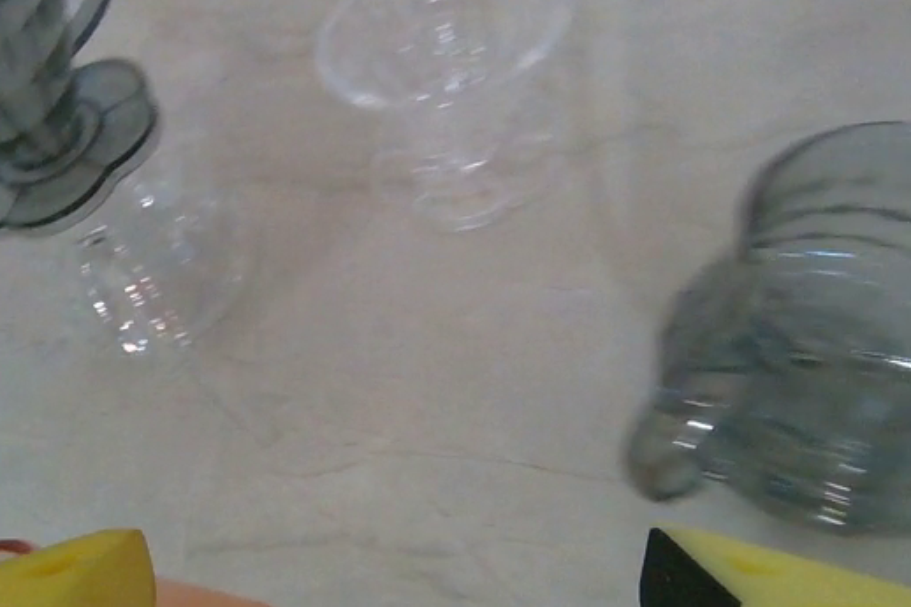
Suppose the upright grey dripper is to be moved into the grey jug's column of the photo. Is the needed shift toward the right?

yes

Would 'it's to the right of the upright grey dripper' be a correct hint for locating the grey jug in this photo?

yes

